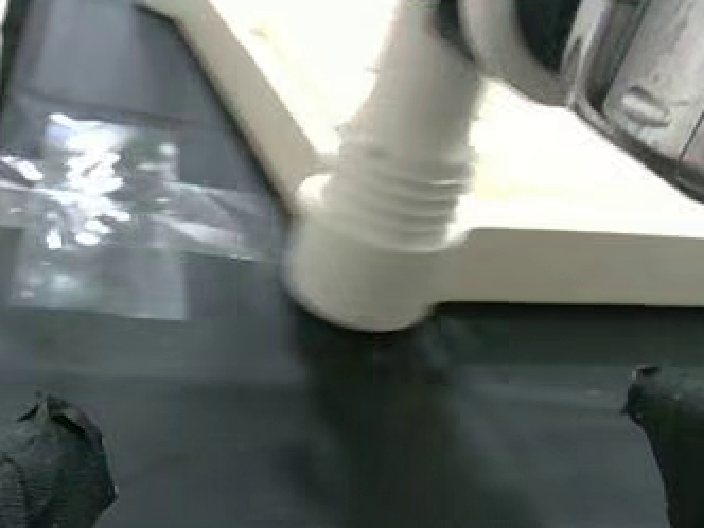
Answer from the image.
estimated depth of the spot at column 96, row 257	30 centimeters
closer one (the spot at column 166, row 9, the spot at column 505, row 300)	the spot at column 505, row 300
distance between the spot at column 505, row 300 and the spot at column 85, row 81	24 centimeters
